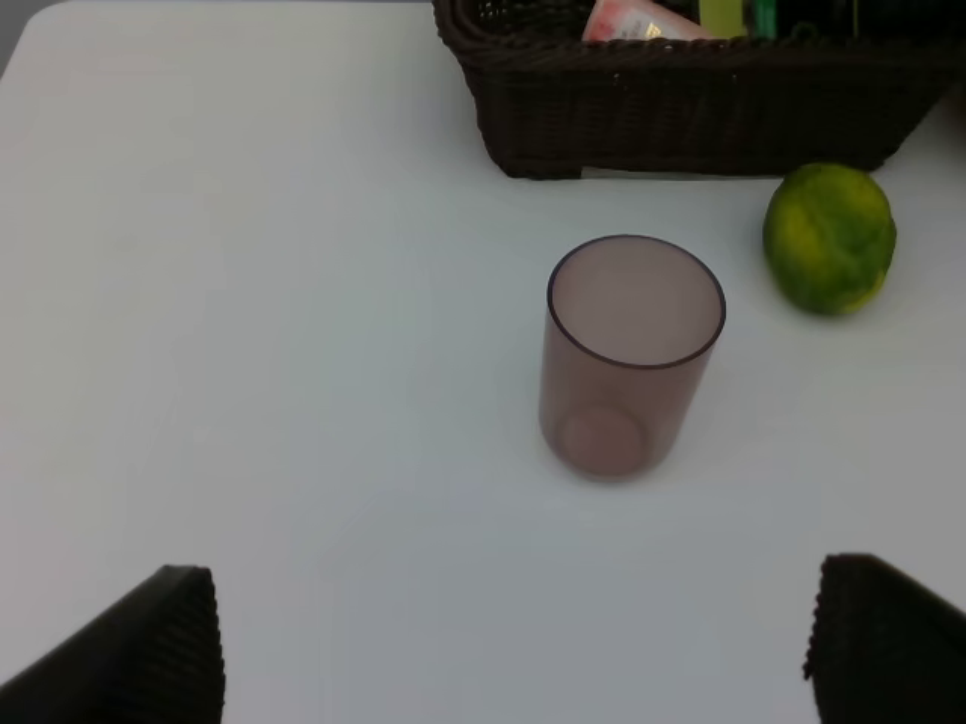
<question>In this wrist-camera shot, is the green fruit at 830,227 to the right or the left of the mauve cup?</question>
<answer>Right.</answer>
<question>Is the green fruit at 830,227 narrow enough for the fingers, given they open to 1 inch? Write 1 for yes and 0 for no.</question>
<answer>0</answer>
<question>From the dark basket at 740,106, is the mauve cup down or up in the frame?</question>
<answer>Down.</answer>
